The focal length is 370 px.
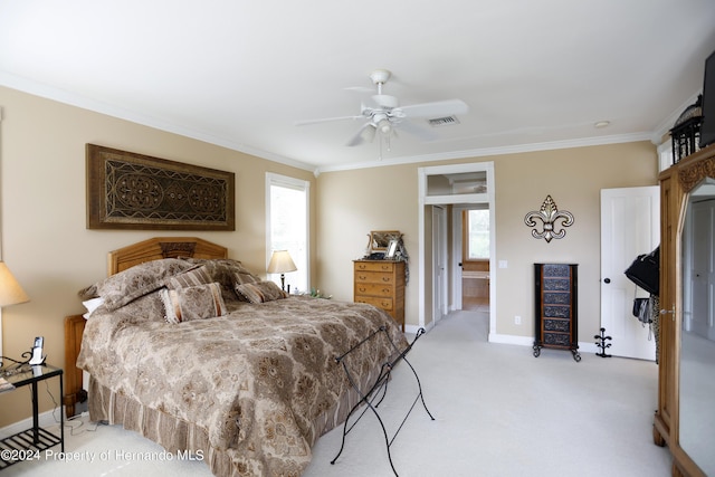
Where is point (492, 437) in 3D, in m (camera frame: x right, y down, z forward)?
(0.99, 1.46, 2.69)

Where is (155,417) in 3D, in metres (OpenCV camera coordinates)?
(-1.35, 1.20, 2.45)

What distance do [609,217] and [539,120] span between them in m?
1.64

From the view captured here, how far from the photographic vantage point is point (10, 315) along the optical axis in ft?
9.05

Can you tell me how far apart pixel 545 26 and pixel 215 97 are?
2.64 metres

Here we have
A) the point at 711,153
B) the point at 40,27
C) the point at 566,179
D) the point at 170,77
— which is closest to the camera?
the point at 711,153

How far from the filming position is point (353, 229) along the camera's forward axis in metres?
6.12

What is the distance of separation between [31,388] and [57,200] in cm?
149

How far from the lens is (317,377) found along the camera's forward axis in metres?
2.43

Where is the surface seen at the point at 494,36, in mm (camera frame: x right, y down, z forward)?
(858, -1268, 2291)

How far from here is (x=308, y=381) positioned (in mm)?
2336

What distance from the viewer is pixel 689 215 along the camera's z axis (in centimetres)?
208

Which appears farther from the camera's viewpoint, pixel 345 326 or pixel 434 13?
pixel 345 326

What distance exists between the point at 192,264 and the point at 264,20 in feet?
8.19

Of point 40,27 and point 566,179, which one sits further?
point 566,179

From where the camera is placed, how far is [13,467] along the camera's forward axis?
238cm

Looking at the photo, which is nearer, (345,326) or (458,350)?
(345,326)

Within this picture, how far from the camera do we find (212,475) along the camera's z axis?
2.27 meters

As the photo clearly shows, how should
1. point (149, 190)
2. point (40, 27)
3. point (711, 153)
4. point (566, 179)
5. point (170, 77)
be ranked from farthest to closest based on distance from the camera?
point (566, 179) > point (149, 190) > point (170, 77) > point (40, 27) > point (711, 153)

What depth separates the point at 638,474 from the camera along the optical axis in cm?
226

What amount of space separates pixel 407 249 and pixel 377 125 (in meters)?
3.17

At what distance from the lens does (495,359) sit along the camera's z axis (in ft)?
14.6

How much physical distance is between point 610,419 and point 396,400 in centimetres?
173
